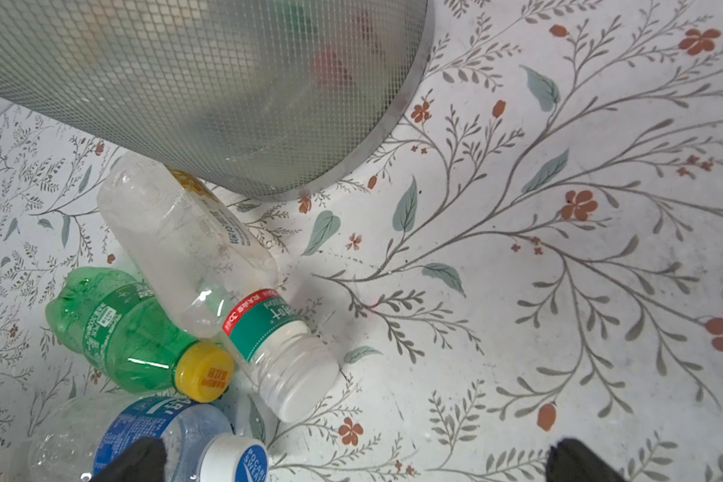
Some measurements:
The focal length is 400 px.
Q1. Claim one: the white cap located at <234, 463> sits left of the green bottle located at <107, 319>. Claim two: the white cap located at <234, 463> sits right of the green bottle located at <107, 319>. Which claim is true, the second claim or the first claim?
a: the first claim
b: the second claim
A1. b

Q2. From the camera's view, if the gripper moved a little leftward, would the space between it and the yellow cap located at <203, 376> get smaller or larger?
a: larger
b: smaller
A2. b

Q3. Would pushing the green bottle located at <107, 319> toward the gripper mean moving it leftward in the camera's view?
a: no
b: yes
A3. a

